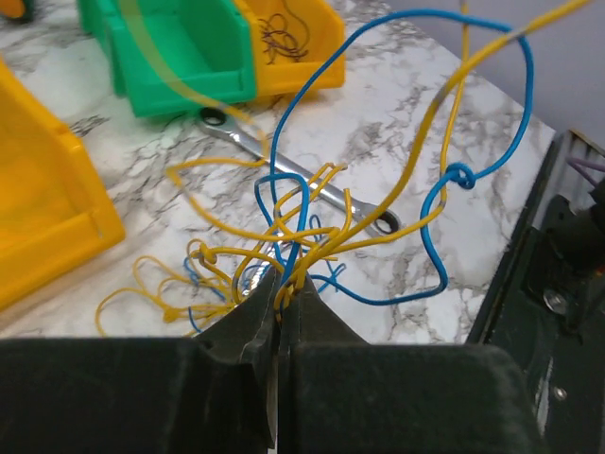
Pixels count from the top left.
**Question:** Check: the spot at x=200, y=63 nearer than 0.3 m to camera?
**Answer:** no

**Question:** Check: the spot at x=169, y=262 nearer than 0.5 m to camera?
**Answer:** yes

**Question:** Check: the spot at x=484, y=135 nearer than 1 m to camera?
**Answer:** yes

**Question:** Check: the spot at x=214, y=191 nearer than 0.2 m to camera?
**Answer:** no

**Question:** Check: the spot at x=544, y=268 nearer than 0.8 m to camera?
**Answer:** yes

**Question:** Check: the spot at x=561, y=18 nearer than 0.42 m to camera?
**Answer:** no

